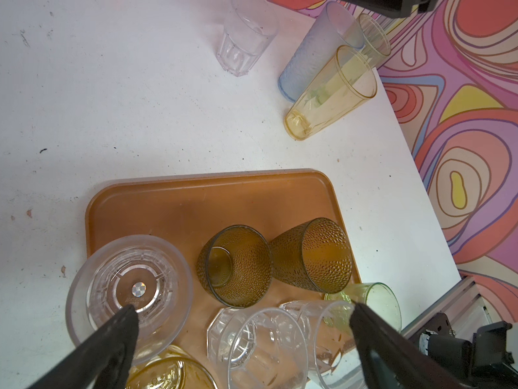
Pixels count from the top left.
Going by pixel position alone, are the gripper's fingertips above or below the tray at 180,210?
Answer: below
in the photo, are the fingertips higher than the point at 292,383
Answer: yes
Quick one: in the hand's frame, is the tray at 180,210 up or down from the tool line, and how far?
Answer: down: 2.3 inches
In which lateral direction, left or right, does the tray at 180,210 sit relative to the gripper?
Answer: left
